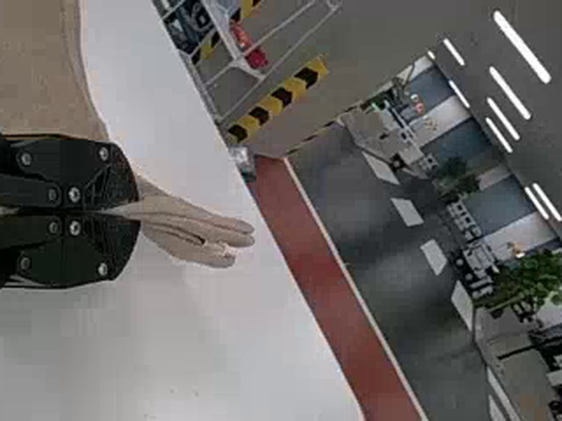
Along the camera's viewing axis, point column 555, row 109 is 217.5 in out.
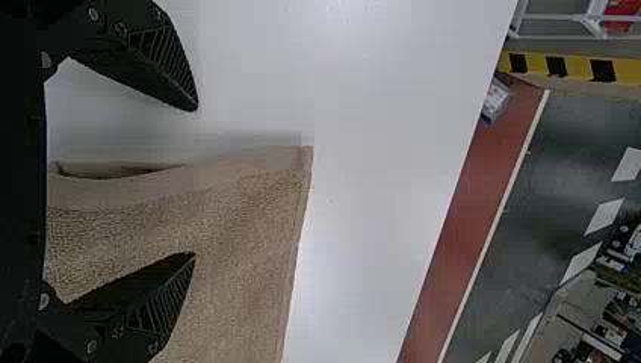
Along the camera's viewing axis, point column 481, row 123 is 84.8 in out.
